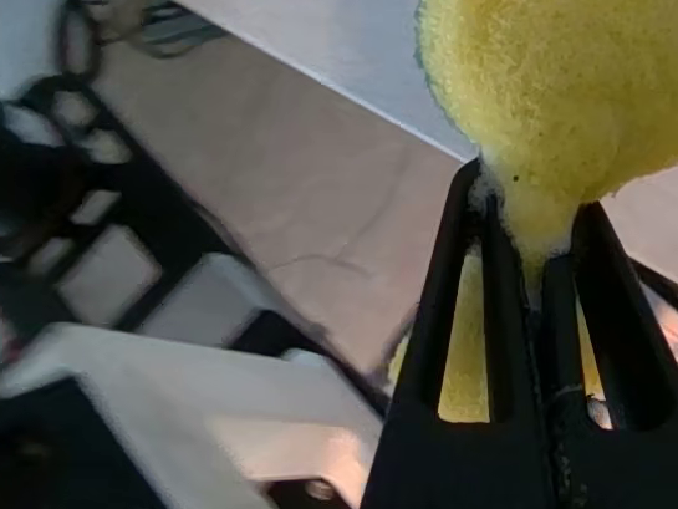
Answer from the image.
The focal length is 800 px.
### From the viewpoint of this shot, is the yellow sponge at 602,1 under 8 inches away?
Yes.

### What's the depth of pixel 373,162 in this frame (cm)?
About 154.2 centimetres.

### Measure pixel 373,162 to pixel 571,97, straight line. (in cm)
About 145.2 centimetres.

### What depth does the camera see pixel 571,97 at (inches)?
About 3.9 inches.

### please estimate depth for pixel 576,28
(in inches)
About 3.9 inches.

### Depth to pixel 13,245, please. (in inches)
About 23.3 inches.

